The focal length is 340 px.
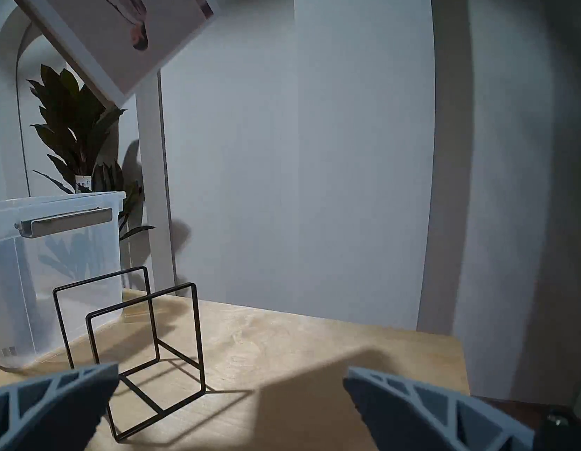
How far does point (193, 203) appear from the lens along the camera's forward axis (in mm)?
1805

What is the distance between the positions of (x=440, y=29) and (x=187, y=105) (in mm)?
1176

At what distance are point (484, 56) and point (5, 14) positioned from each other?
8.750 ft

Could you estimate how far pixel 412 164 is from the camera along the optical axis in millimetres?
1291

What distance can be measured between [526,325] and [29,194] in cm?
307.4

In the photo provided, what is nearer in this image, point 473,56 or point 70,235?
point 70,235

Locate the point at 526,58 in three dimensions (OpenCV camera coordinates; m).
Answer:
(0.915, -0.652, 1.280)

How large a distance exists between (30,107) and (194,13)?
2482 millimetres

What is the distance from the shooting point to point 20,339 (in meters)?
0.387

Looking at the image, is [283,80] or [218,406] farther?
[283,80]

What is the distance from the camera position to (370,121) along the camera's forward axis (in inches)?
51.69

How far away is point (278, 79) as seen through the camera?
1572 millimetres

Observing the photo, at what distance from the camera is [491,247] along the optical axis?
1.420m

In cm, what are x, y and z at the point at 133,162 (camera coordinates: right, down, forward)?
(-77.2, -33.1, 164.0)

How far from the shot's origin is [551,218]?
1334mm

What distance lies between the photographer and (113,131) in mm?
1653
